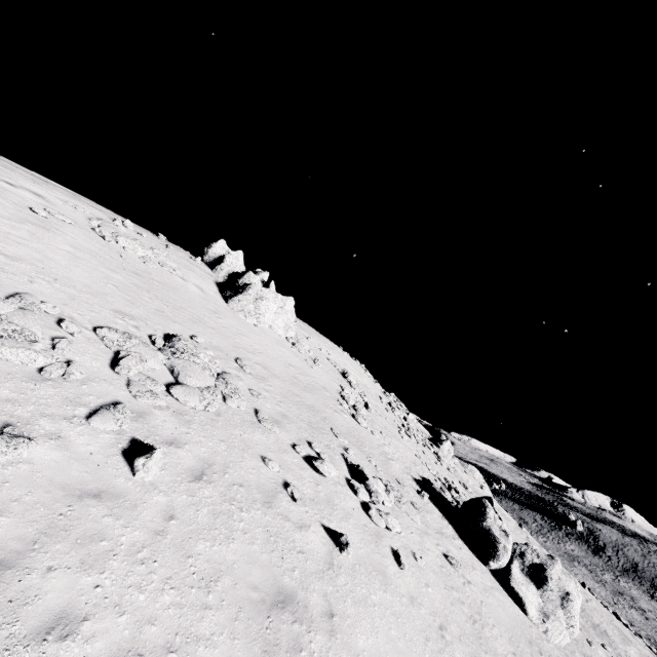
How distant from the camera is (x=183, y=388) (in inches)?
406

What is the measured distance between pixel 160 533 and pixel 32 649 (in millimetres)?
2300

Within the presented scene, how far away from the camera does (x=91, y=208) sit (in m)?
20.2

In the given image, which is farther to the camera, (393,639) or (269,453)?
(269,453)

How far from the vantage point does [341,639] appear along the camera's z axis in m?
6.98

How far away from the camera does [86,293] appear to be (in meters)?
11.8

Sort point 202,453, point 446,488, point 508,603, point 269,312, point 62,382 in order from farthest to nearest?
point 446,488 → point 269,312 → point 508,603 → point 202,453 → point 62,382

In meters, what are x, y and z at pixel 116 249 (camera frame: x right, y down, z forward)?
(-11.06, -4.10, 17.14)

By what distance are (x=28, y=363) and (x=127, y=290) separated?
23.7ft

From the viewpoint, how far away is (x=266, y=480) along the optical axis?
9.73 metres

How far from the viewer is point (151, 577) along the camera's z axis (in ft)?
18.2

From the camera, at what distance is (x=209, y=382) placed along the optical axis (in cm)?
1173

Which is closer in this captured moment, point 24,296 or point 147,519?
point 147,519

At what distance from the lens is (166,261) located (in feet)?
67.2

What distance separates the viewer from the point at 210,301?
20.5 m

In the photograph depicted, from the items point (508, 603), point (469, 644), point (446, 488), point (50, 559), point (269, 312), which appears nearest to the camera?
point (50, 559)

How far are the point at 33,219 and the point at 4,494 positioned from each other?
13.6m

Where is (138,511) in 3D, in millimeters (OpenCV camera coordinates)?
(-3684, 3545, 6355)

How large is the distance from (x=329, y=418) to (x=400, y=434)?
484 inches

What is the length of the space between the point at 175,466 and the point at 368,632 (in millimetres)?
5927

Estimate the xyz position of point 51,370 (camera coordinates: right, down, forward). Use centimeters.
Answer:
(-646, 97, 767)

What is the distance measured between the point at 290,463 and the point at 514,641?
10449 mm

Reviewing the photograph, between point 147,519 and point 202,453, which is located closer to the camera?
point 147,519
